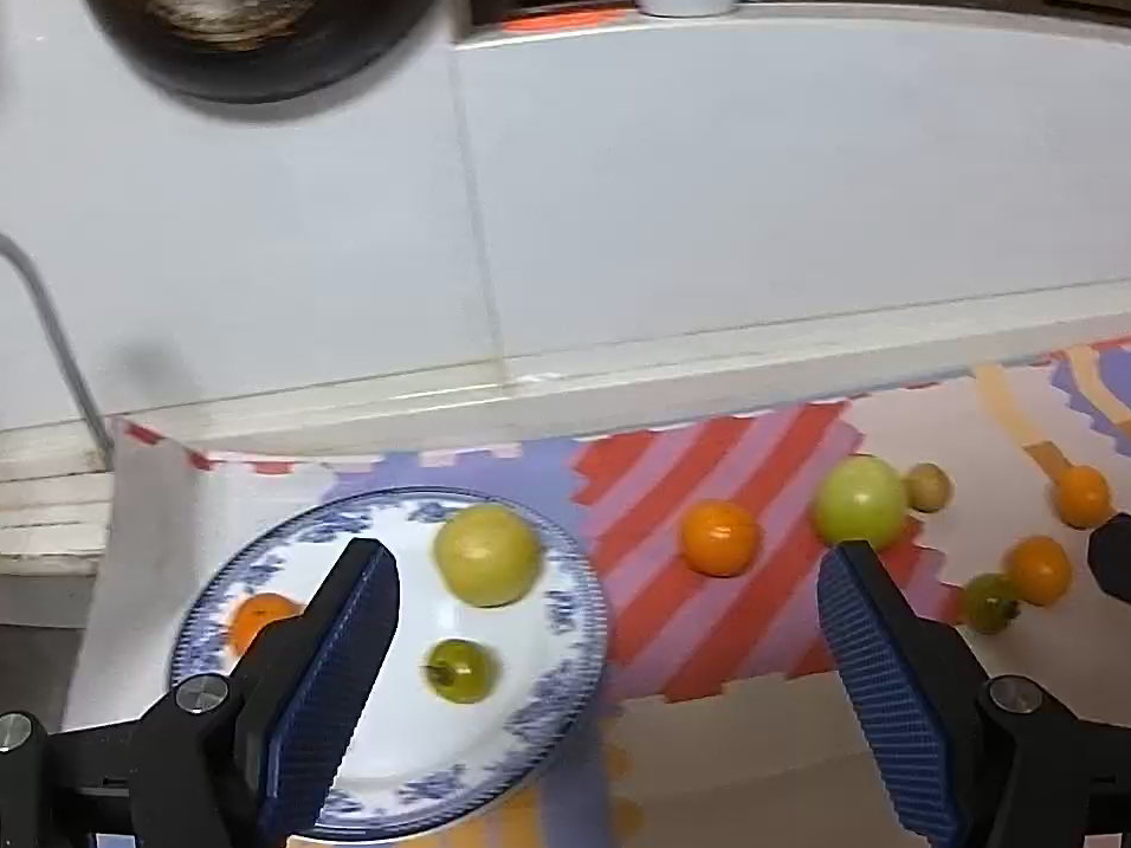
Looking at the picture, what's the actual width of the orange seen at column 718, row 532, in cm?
I'd put it at 3.9 centimeters.
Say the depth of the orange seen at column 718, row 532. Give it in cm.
About 33.3 centimeters.
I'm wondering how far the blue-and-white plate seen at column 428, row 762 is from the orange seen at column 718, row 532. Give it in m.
I'd say 0.168 meters.
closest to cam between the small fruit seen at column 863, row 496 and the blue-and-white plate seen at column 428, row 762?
the blue-and-white plate
